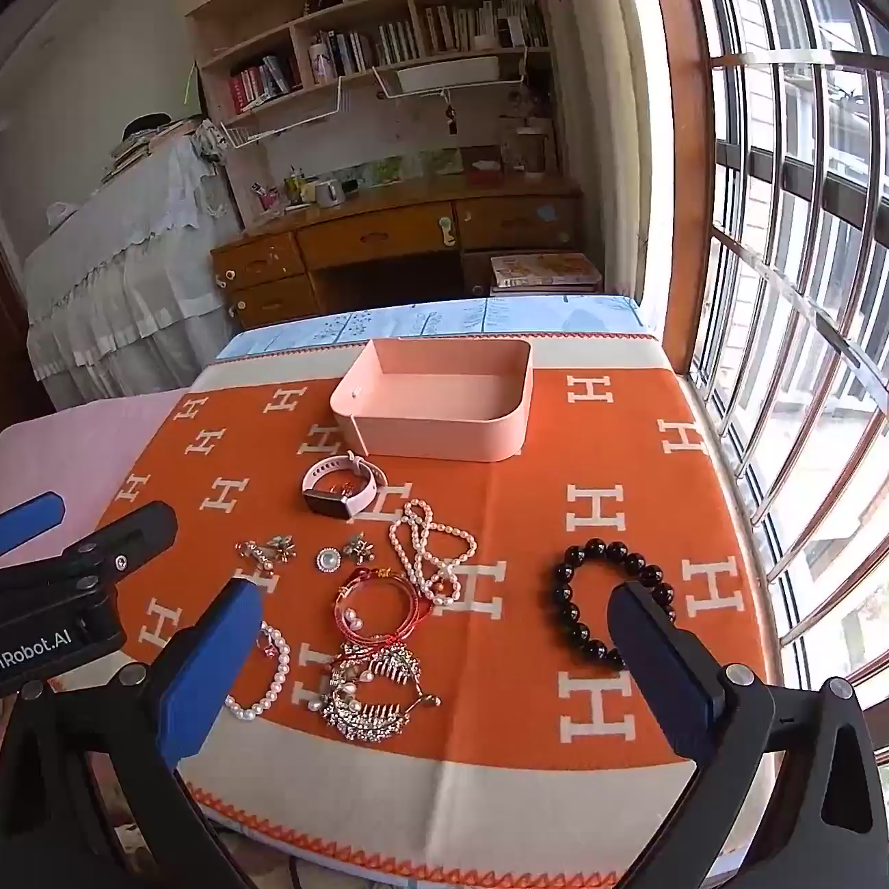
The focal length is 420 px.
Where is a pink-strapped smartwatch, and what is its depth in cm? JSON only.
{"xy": [342, 505], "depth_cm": 32.8}
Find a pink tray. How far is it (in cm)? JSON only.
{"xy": [448, 399], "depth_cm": 42.0}
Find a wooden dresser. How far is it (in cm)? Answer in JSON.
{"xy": [422, 239], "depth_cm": 107.7}
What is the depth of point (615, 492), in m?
0.310
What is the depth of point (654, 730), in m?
0.186
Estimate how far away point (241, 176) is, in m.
1.198
